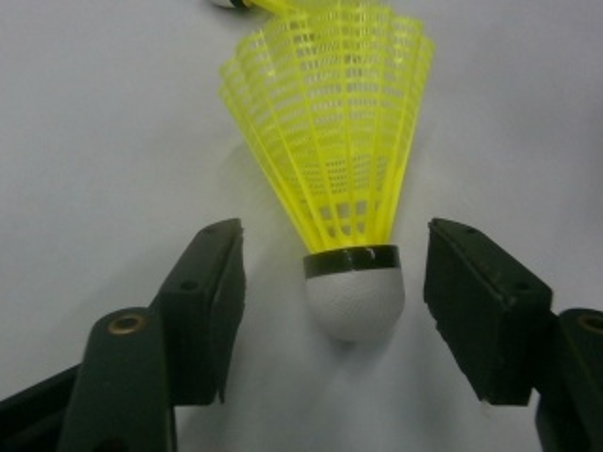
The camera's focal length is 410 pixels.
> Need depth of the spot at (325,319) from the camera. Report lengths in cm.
around 10.8 centimeters
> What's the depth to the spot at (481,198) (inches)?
around 6.2 inches
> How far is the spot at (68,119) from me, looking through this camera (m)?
around 0.142 meters
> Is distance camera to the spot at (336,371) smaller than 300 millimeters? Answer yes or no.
yes
